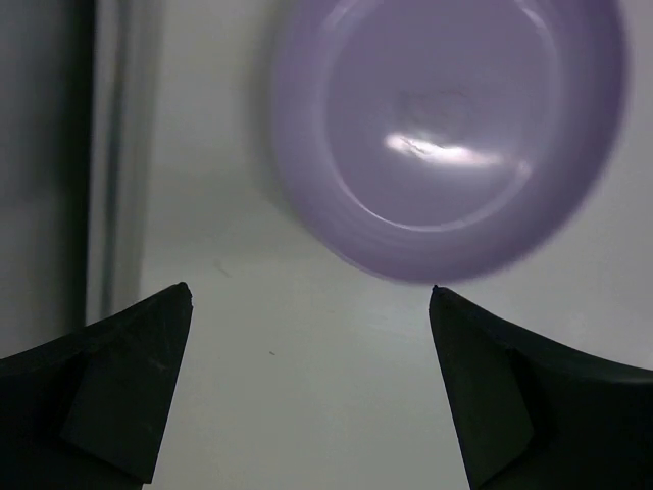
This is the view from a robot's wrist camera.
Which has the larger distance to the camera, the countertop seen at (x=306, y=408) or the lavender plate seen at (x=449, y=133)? the countertop
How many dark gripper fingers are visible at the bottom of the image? Two gripper fingers
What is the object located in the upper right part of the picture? It is a round, shiny purple dish that resembles a plate or shallow bowl.
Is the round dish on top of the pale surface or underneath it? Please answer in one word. On
